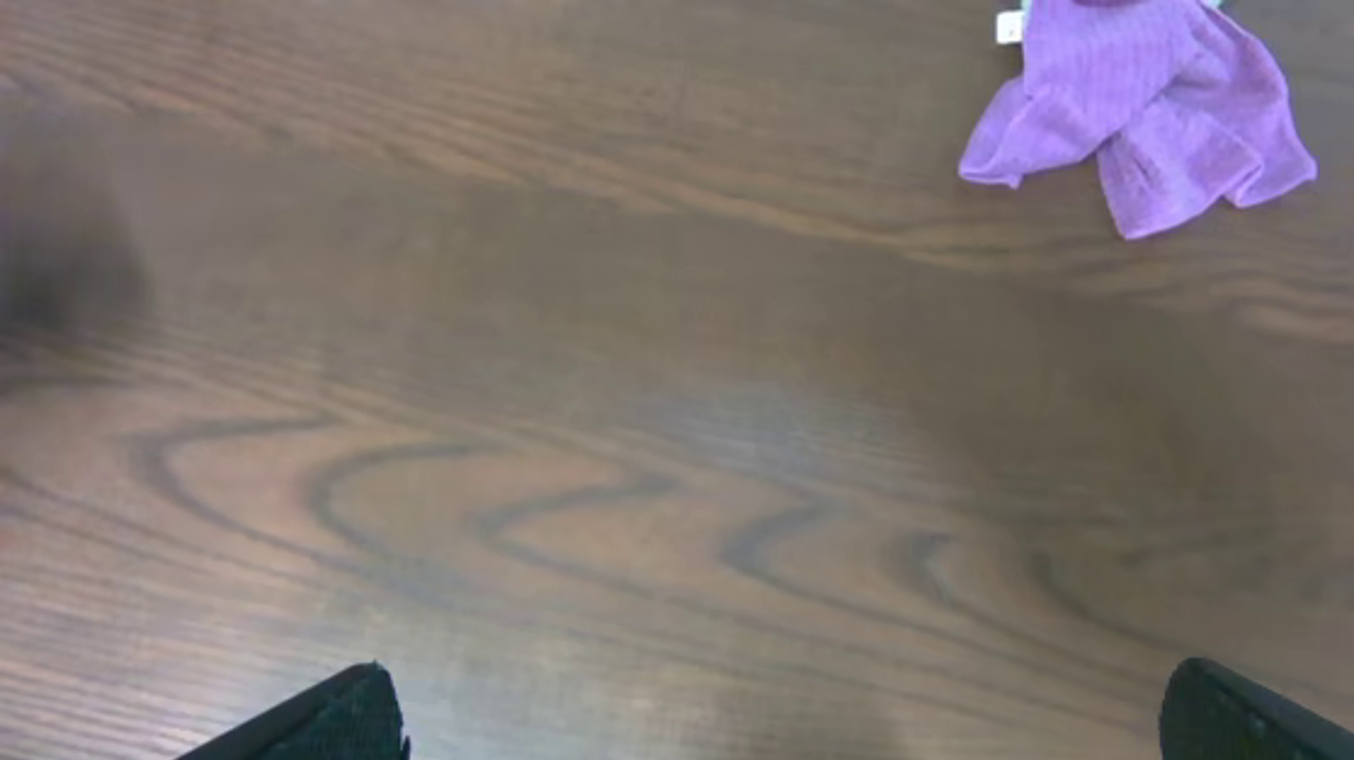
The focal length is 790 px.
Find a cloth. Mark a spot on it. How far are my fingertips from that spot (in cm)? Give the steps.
Where the fingertips would meet: pixel (767, 723), depth: about 9.5 cm
Cloth: pixel (1151, 86), depth: about 52.2 cm
Forward = object depth - fingertip depth = 52.2 - 9.5 = 42.7 cm
Right of the fingertips: about 25.6 cm
Down from the fingertips: about -26.7 cm
Total distance = sqrt(forward^2 + right^2 + down^2) = sqrt(42.7^2 + 25.6^2 + (-26.7)^2) = 56.5 cm
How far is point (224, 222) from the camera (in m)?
0.486
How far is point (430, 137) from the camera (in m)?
0.520
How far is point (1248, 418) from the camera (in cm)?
49.0
